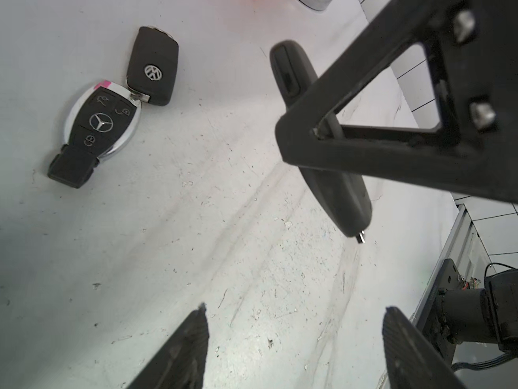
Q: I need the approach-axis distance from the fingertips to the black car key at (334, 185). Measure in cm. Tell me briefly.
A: 3.0 cm more.
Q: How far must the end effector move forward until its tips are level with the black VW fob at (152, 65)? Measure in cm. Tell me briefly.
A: 15.7 cm along the approach axis.
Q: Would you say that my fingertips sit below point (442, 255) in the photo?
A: Yes.
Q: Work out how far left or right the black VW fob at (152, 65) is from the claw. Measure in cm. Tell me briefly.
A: It's 10.8 cm left.
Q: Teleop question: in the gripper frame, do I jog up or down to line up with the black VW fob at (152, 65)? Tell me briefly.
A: Shift up.
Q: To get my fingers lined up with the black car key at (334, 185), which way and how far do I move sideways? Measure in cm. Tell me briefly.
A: It comes to 1.7 cm right.
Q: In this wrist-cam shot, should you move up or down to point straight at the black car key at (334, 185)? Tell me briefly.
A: I'd say up.
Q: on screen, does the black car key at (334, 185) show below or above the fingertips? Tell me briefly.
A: In the photo, the black car key at (334, 185) is above the fingertips.
